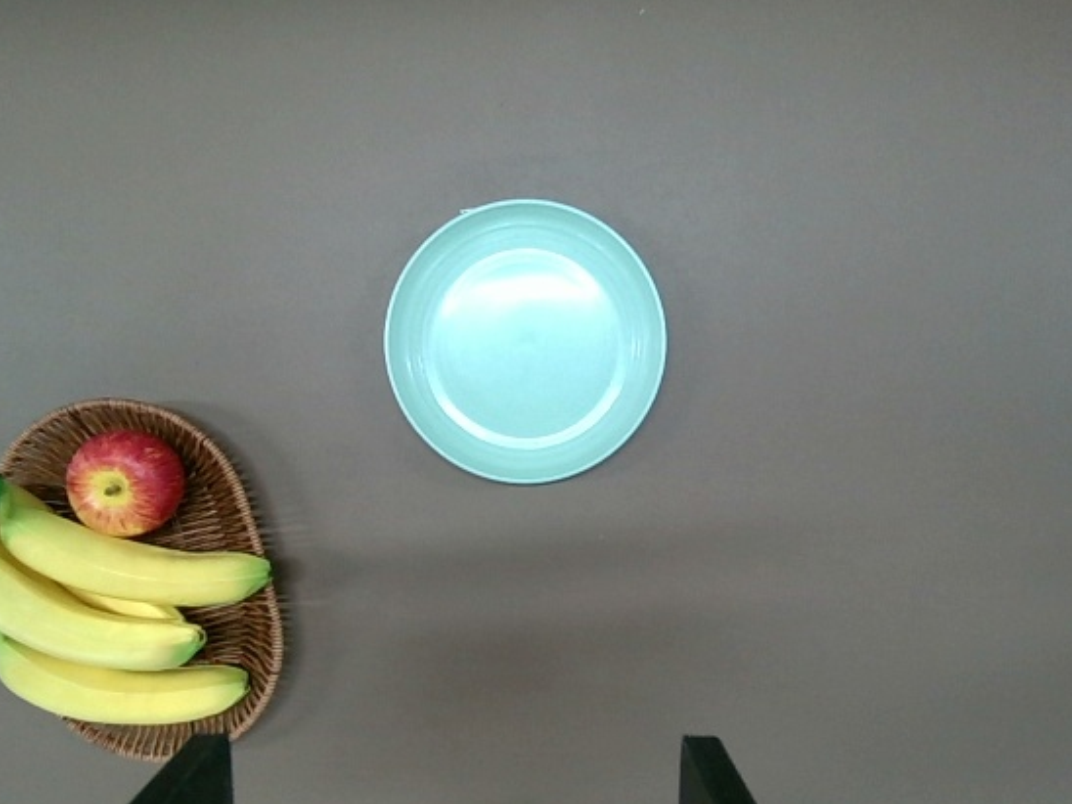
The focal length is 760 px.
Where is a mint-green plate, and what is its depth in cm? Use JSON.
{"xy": [525, 333], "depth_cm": 54.7}
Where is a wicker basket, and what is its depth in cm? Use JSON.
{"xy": [216, 519], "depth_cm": 56.6}
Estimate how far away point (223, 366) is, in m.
0.57
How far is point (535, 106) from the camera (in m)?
0.53
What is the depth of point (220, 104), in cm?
54.5
